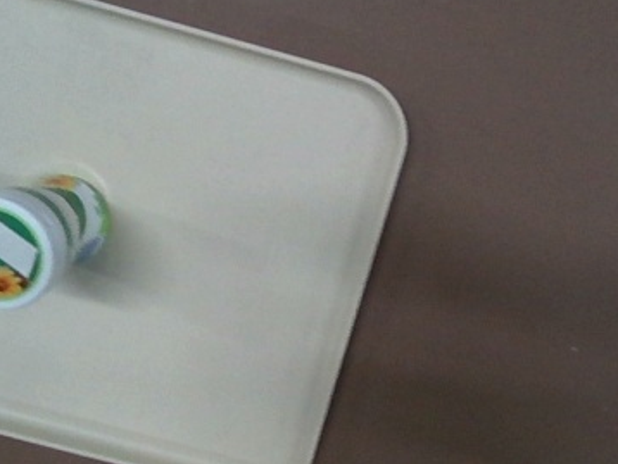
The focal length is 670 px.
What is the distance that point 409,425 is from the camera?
414 millimetres

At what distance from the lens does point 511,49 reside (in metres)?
0.361

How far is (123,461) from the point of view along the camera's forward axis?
0.425 meters

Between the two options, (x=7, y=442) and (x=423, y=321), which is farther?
(x=7, y=442)

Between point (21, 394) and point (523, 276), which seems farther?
point (21, 394)

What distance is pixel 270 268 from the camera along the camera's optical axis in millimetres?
394

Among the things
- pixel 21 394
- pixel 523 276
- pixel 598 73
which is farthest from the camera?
pixel 21 394

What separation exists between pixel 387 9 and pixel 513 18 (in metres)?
0.068

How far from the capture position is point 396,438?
41.7 cm

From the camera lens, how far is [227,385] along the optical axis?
41.2 centimetres

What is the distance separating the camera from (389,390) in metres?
0.410

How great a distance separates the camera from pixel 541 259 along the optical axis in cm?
38.6

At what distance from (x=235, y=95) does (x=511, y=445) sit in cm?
27.5

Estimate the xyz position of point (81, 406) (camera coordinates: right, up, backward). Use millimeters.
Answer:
(-143, -111, -421)

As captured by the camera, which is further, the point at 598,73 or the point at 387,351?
the point at 387,351

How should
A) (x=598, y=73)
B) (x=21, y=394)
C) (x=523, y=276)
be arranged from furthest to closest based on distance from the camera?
(x=21, y=394) → (x=523, y=276) → (x=598, y=73)

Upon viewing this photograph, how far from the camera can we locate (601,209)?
37.7 cm

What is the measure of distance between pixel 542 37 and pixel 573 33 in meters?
0.017

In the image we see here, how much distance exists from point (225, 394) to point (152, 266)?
9.1 cm

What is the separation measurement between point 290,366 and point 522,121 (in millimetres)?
198

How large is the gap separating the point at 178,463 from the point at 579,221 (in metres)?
0.290

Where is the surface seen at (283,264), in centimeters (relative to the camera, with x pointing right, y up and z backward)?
(-1.4, -2.0, -39.3)

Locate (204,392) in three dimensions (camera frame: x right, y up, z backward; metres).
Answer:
(-0.065, -0.100, -0.414)
